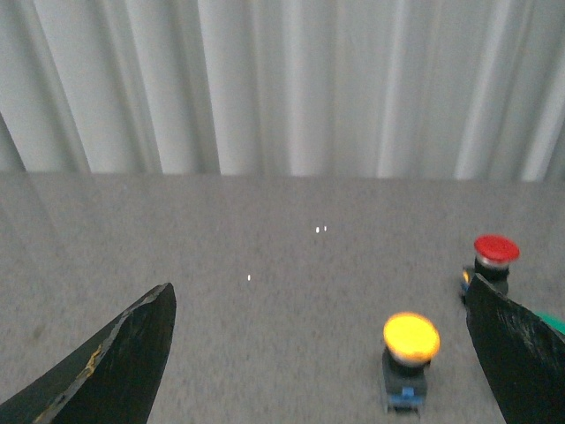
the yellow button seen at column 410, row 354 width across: 1.5 inches
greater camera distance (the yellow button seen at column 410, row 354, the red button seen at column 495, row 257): the red button
